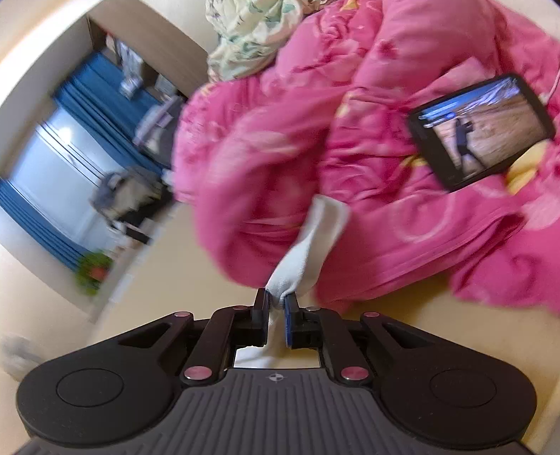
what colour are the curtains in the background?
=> blue
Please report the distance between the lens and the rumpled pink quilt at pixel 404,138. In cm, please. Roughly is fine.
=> Approx. 19 cm.
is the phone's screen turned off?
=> no, it's lit up
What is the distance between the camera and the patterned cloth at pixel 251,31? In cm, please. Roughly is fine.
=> Approx. 56 cm.
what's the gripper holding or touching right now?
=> it's got a piece of whitish cloth pinched between its fingers.
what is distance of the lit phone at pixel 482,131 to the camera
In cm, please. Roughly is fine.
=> Approx. 15 cm.
